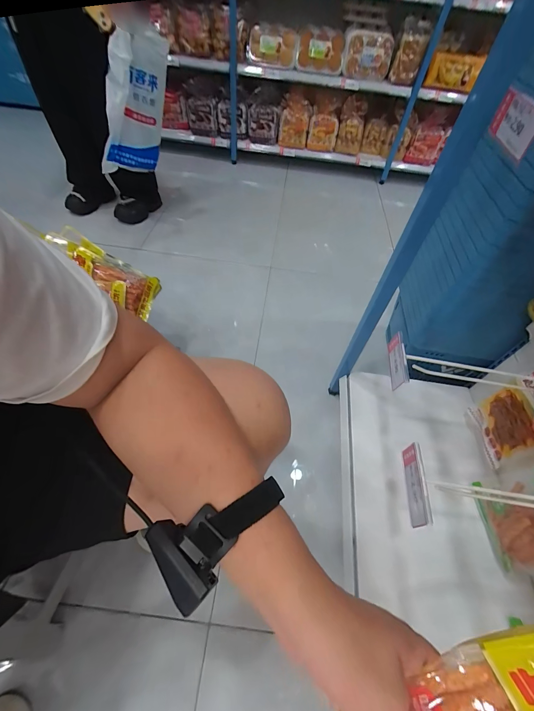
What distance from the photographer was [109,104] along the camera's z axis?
34.18 inches

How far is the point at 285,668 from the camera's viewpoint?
1.821 ft

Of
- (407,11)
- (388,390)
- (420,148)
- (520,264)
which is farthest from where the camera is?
(420,148)

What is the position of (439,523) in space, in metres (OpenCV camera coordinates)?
(0.365, 0.354, 0.615)

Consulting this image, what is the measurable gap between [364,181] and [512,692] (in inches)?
87.42

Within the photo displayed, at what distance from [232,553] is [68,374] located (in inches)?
7.16

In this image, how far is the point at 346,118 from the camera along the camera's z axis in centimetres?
170.5

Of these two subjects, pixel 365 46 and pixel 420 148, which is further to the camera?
pixel 420 148

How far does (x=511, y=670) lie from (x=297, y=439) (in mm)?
605

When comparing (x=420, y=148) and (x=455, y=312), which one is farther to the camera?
(x=420, y=148)

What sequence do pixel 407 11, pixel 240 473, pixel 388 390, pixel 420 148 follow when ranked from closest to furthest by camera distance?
pixel 240 473 < pixel 388 390 < pixel 407 11 < pixel 420 148

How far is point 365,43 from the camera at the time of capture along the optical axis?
1491 mm

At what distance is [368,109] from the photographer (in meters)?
1.697

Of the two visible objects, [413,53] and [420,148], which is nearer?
[413,53]

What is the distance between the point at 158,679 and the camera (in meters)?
0.546

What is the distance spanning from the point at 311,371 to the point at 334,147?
5.306ft

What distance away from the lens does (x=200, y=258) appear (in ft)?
4.313

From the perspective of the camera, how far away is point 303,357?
1001mm

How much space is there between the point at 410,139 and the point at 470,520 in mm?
2005

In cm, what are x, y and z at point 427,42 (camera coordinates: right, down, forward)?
(80.3, -156.3, 145.5)

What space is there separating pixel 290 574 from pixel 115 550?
599 mm

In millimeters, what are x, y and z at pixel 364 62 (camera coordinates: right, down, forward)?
(522, -1567, 1559)

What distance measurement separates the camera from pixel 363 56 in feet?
4.968
